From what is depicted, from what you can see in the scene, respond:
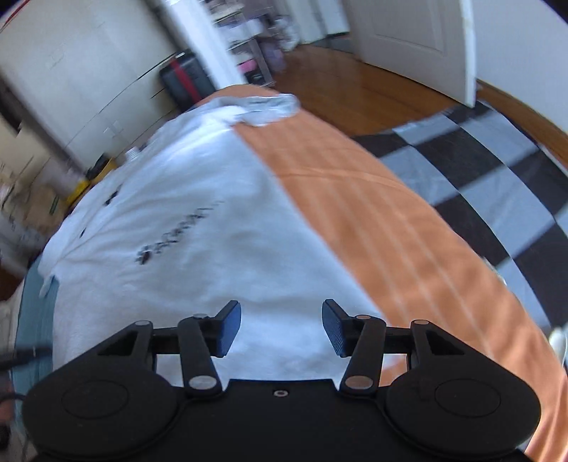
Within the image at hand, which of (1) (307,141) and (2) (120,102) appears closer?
(1) (307,141)

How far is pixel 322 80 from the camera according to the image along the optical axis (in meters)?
1.365

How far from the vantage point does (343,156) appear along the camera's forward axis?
309 millimetres

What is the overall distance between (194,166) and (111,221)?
192 mm

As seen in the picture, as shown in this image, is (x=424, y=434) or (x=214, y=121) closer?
(x=424, y=434)

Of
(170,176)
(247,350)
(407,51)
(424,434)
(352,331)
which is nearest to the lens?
(424,434)

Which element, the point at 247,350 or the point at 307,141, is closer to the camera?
the point at 247,350

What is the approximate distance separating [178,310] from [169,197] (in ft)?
0.608

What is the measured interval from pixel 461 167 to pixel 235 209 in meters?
0.817

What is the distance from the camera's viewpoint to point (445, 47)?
706 millimetres

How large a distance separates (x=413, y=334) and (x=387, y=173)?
0.255m

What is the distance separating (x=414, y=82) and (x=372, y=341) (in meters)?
1.475

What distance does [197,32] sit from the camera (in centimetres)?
92.5

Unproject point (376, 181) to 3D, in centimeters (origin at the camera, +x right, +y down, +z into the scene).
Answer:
(10.7, -7.2, 27.3)

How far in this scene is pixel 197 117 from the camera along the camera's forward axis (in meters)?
0.475

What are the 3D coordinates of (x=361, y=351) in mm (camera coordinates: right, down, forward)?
(24, 31, 71)

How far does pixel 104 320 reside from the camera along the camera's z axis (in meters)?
0.285

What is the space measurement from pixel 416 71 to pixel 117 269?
1449mm

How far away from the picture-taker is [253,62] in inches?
59.03

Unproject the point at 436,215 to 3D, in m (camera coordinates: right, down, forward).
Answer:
(0.162, -0.032, 0.239)

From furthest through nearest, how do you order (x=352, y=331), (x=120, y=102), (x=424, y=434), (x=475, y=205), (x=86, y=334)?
(x=120, y=102)
(x=475, y=205)
(x=86, y=334)
(x=352, y=331)
(x=424, y=434)

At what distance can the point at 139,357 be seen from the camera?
0.209ft

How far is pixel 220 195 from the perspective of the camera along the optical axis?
0.314 metres
